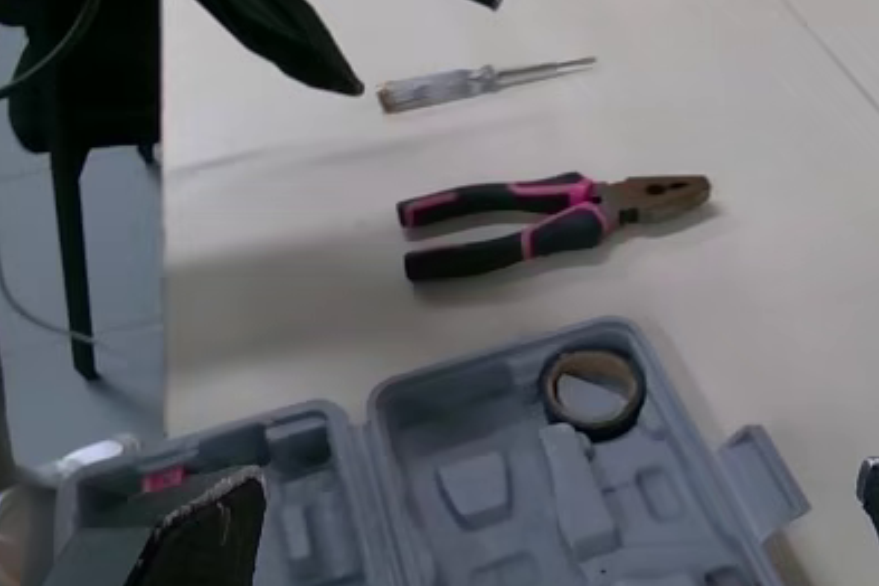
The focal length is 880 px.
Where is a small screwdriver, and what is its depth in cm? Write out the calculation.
Position in the image: (486, 81)
Opposite edges: (379, 100), (594, 57)
Apparent span = √((594 − 379)² + (100 − 57)²) = 219 px
Real span ≈ 12.9 cm
Depth = focal length × real span ÷ apparent span = 880 × 12.9 ÷ 219 = 51.8 cm
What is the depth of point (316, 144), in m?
0.490
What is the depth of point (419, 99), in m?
0.501
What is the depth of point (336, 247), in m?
0.442
